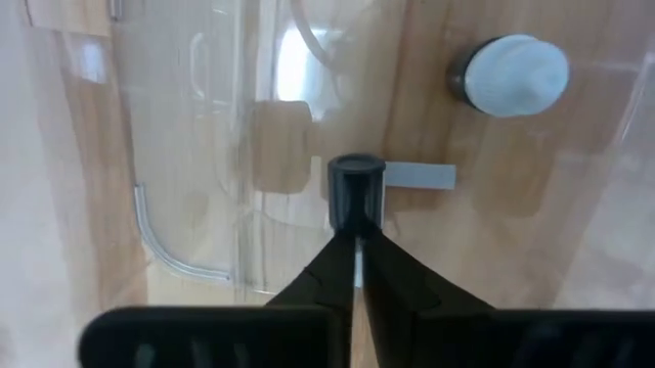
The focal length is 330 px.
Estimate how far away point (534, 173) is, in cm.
11.5
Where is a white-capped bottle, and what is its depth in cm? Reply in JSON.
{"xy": [510, 75], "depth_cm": 8.0}
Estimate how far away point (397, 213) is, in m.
0.127
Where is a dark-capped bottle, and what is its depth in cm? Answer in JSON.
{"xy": [355, 188], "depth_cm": 10.0}
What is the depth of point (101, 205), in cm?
14.6
